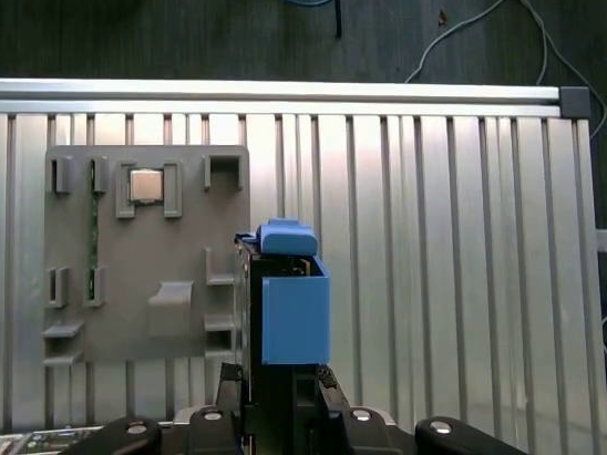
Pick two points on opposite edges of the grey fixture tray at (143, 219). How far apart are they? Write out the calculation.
Actual size ≈ 21.4 cm
Opposite edges: (146, 146), (146, 358)
Size in pixels = 358 - 146 = 212 px
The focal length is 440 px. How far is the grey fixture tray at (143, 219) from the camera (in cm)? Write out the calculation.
Depth = focal length * actual size / size in pixels = 440 * 21.4 / 212 = 44.4 cm
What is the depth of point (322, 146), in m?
0.480
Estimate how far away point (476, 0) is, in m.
1.423
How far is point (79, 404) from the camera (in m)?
0.433
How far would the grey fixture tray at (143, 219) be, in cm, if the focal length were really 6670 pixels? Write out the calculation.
Depth = focal length * actual size / size in pixels = 6670 * 21.4 / 212 = 673.3 cm
